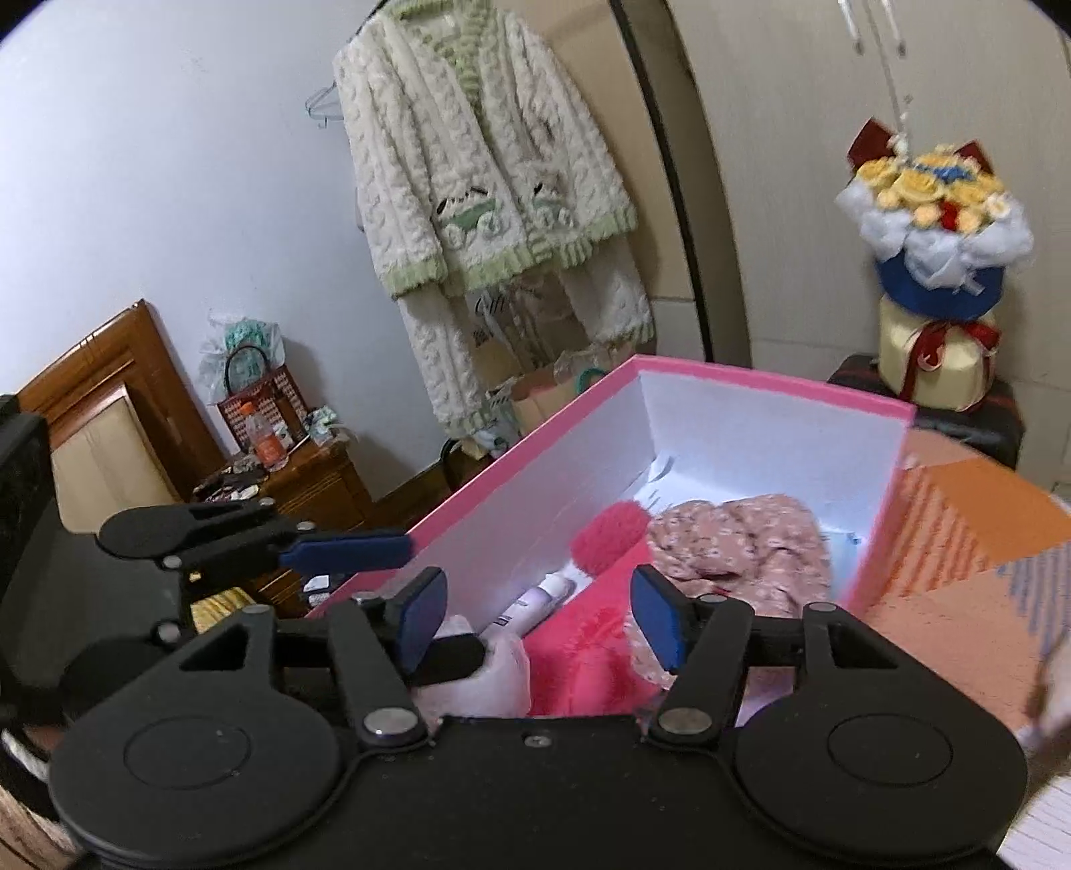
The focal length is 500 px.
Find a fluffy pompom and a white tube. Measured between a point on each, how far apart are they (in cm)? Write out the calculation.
Fluffy pompom: at (613, 536), depth: about 31.3 cm
White tube: at (536, 603), depth: about 32.3 cm
Offset across the image: about 6.7 cm
Depth offset = 32.3 - 31.3 = 1.0 cm
Distance = sqrt(offset across the image^2 + depth offset^2) = sqrt(6.7^2 + 1.0^2) = 6.8 cm
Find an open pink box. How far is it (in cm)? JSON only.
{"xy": [770, 382], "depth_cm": 27.8}
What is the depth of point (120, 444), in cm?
95.2
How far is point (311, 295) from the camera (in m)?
1.279
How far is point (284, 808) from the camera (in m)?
0.037
